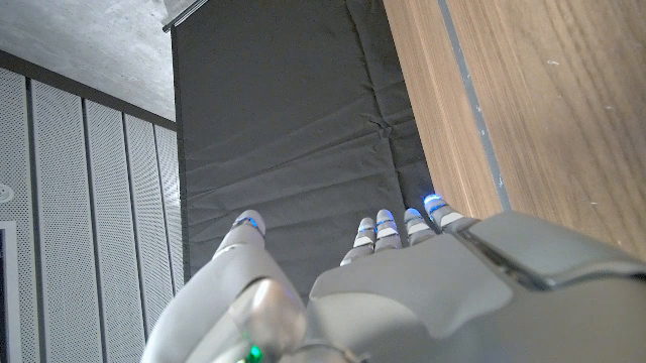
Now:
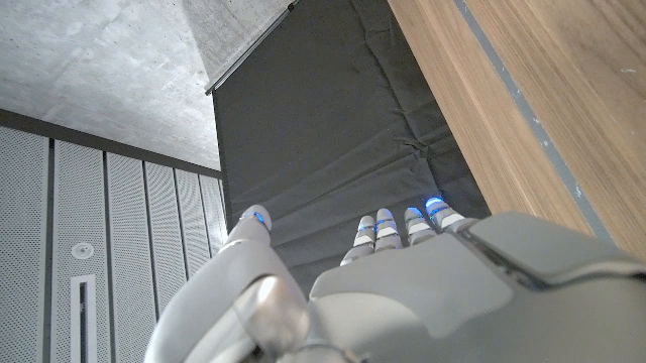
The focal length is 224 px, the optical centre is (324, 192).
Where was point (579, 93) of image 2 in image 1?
[514, 83]
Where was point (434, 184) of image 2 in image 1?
[392, 164]
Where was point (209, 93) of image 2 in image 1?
[167, 29]
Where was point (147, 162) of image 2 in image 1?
[89, 101]
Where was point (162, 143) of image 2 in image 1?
[107, 80]
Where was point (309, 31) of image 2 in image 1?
out of view
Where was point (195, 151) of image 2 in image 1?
[150, 97]
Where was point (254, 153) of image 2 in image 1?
[215, 108]
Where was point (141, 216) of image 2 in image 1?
[79, 162]
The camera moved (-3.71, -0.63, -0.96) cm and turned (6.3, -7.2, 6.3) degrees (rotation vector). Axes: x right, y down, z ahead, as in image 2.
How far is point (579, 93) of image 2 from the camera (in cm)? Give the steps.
In image 1: (514, 83)
Lens distortion: small, but non-square pixels can throw off triangulation
Estimated depth ~ 17.3 cm
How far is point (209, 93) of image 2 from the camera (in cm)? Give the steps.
In image 1: (167, 29)
Lens distortion: small, but non-square pixels can throw off triangulation
Estimated depth ~ 121.8 cm
